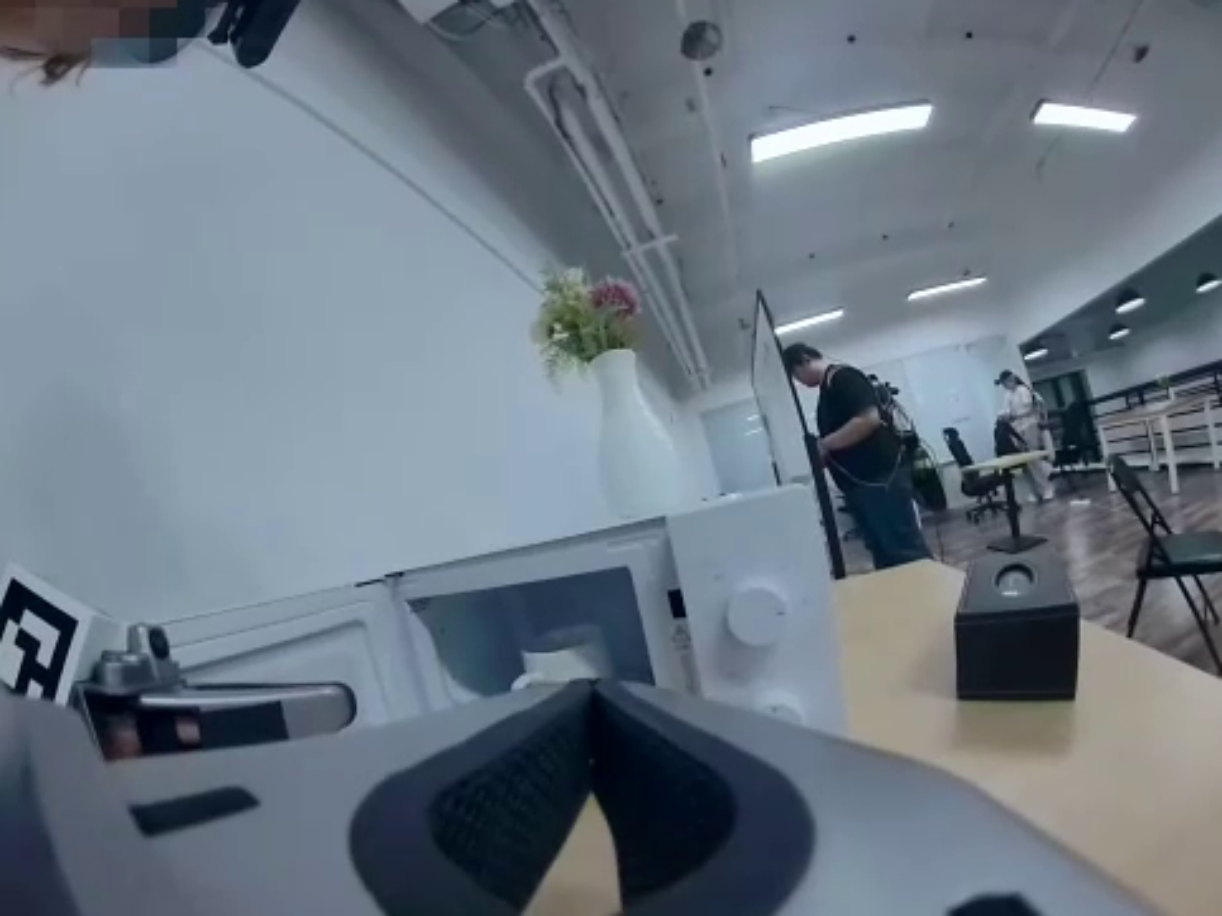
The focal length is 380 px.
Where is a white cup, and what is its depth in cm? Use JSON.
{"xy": [567, 656], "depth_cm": 37.6}
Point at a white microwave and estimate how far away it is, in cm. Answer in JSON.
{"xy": [714, 600], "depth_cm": 24.2}
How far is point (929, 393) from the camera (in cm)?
421.9
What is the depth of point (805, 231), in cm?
354.0
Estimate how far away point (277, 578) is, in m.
0.477
